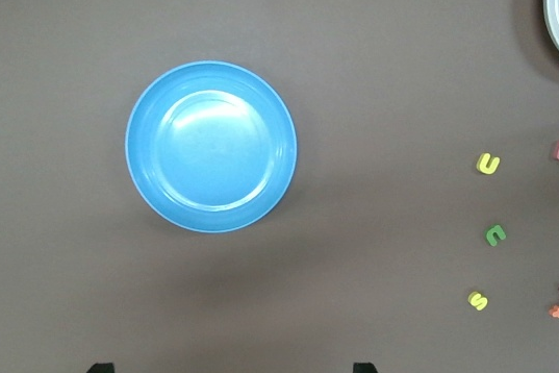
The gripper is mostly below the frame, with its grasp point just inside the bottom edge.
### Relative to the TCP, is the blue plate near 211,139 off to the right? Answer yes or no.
No.

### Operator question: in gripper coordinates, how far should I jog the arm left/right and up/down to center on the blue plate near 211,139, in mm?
Shift 48 millimeters left and 129 millimeters up.

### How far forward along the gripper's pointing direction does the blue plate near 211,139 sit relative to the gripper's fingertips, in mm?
The blue plate near 211,139 is 331 millimeters ahead.

